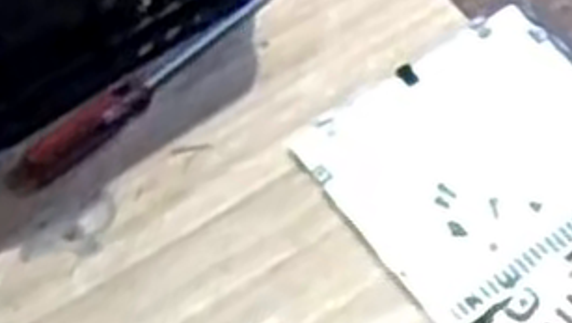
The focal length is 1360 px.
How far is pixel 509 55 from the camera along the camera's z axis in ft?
2.802

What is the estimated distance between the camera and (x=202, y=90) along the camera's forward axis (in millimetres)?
852

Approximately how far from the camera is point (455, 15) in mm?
870

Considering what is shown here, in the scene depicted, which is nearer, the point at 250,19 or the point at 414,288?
the point at 414,288

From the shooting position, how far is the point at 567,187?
800 millimetres

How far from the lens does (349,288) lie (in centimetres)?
78.0

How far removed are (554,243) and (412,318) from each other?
0.313ft

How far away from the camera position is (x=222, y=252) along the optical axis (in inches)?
31.18

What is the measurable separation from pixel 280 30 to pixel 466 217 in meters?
0.177

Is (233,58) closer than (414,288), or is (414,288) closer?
(414,288)

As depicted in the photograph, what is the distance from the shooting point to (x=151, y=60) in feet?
2.796

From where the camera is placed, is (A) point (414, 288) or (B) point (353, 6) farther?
(B) point (353, 6)

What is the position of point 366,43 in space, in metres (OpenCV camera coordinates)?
(0.051, -0.074, 0.861)

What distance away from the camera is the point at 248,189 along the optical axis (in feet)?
2.655

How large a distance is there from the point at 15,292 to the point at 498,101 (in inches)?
12.17

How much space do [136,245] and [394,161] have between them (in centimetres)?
15.9

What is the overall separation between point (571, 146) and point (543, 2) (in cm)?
10.7

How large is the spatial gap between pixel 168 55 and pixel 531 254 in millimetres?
256

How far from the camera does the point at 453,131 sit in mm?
821

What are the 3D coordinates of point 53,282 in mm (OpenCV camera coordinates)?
(-133, 69, 791)

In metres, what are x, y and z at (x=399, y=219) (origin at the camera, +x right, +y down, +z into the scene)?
(0.067, 0.034, 0.796)
